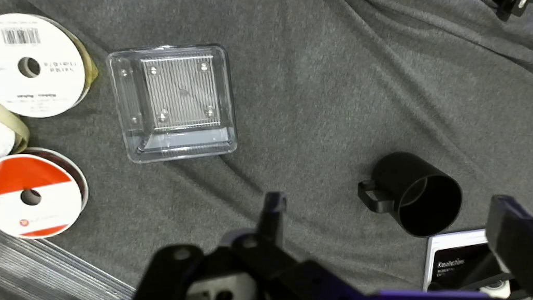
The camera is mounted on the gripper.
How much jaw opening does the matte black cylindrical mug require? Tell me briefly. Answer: The matte black cylindrical mug: about 8.2 cm.
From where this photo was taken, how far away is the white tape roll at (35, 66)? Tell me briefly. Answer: About 38.6 cm.
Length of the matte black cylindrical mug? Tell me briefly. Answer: My estimate is 12.3 cm.
